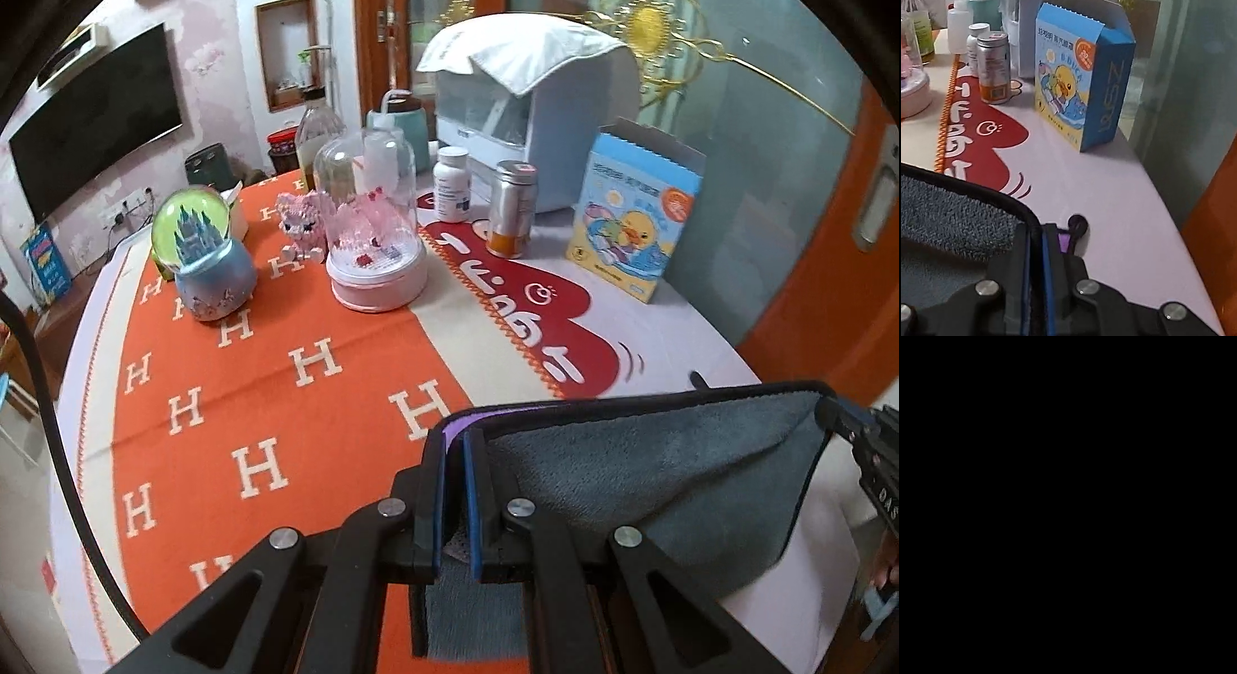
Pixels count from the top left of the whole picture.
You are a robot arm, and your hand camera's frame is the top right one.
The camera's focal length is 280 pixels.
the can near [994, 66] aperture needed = 54 mm
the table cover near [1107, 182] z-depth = 342 mm
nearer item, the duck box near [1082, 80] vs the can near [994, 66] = The duck box
